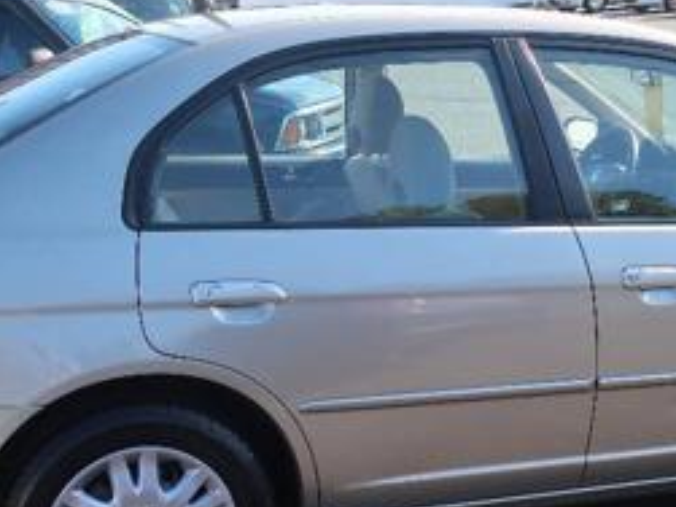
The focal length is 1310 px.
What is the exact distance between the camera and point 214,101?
3.42 meters

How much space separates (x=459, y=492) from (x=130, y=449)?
90cm

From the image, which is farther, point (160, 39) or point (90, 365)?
point (160, 39)

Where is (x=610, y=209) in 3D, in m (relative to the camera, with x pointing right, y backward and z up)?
(0.75, -3.57, 0.12)

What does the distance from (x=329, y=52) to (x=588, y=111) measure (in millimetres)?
765

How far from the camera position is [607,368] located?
137 inches

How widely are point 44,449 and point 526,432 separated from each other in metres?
1.25

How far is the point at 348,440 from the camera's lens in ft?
11.1

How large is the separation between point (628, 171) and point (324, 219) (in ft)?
3.01

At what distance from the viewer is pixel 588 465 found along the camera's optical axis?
3.58m

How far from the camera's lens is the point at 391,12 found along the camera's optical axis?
3.78m

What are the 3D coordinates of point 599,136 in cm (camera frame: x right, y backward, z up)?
(75, -370, 34)

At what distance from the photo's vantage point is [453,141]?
3.62 m

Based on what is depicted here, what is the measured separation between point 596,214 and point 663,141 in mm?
410

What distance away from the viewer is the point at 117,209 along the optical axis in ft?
10.7

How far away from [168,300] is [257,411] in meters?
0.39

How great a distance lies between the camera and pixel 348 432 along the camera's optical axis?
3.38 metres

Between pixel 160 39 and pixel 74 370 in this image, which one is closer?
pixel 74 370

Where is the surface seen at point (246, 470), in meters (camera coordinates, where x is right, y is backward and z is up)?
(-0.23, -3.33, -0.55)

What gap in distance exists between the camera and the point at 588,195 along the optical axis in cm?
356
